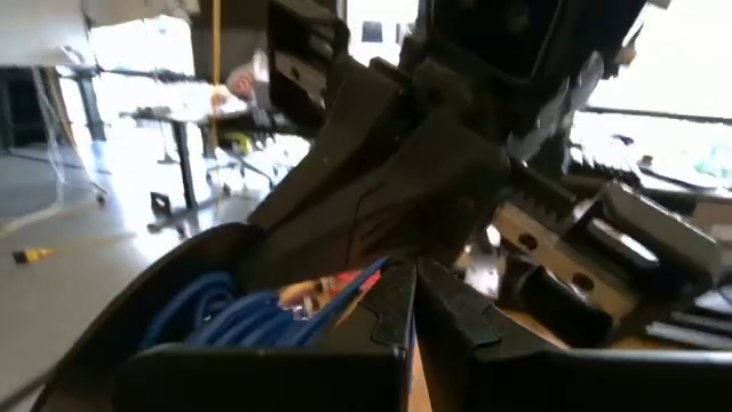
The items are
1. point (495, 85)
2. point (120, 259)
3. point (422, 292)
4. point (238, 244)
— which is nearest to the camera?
point (422, 292)

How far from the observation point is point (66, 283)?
202.3 cm

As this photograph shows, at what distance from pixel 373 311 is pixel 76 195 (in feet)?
12.975

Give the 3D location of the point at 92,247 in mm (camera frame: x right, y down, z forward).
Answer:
(-1803, 247, 2381)

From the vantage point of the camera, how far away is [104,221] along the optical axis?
107.46 inches

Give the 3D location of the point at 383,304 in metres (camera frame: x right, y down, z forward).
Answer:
(0.003, 0.018, 0.072)

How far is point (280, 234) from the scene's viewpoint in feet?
0.370

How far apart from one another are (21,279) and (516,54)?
9.084ft

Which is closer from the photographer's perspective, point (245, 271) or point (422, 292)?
point (422, 292)

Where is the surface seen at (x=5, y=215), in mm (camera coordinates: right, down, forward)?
(-2667, 43, 2684)

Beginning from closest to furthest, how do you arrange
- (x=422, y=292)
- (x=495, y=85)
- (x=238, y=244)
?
(x=422, y=292)
(x=238, y=244)
(x=495, y=85)

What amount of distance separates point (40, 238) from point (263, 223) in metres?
3.189

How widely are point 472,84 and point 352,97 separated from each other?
4.3 cm

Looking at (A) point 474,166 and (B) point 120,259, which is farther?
(B) point 120,259

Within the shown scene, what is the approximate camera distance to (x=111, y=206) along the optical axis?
2.971 metres

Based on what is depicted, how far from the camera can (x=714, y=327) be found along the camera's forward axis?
1.746 feet

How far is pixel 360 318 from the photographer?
67mm

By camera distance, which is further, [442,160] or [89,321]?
[89,321]

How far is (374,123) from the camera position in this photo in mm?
127

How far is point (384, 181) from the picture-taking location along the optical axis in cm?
12.0

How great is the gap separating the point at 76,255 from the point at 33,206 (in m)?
1.019

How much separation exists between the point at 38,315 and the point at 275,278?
2.332 m

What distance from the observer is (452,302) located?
0.237 feet
